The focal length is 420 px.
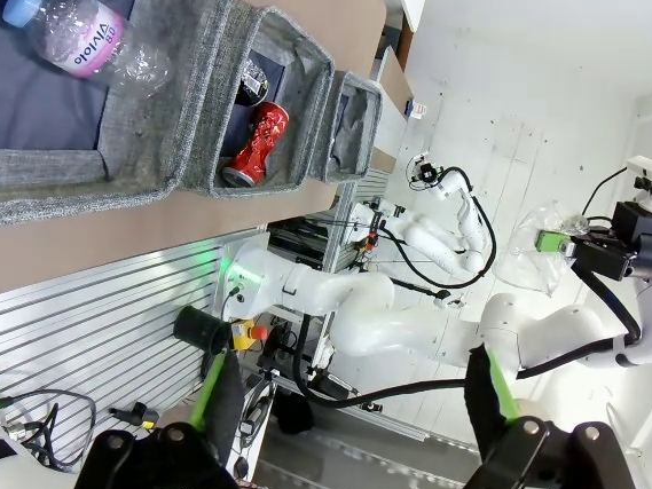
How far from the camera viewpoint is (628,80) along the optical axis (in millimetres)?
2603

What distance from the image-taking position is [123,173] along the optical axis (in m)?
0.363

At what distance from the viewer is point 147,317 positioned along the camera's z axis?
745 mm

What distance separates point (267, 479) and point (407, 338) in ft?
8.866

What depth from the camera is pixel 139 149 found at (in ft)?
1.199

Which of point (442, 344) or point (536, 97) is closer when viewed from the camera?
point (442, 344)

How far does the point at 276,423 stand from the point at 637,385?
113.30 inches

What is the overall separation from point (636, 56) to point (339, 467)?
410.4cm

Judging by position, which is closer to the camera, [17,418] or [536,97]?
[17,418]

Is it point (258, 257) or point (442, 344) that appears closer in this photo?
point (442, 344)

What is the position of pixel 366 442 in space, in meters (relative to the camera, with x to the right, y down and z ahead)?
(0.374, 1.854, 3.582)

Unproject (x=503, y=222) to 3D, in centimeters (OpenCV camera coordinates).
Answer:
(150.8, -19.0, 331.7)

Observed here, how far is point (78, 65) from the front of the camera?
0.823ft

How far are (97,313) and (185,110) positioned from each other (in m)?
0.428

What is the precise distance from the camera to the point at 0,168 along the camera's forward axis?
0.245m

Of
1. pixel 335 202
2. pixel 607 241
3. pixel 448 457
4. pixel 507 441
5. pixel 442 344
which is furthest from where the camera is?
pixel 448 457

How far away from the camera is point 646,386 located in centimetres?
177.2

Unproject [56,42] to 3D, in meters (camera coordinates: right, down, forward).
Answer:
(-0.190, -0.143, 0.225)

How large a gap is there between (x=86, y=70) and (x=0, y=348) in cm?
39.6

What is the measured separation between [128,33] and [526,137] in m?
3.483

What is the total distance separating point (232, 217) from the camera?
2.132 feet

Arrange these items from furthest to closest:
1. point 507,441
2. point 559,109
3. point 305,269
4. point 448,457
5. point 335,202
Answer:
point 448,457 > point 559,109 > point 335,202 > point 305,269 > point 507,441

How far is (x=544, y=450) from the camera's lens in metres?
0.087
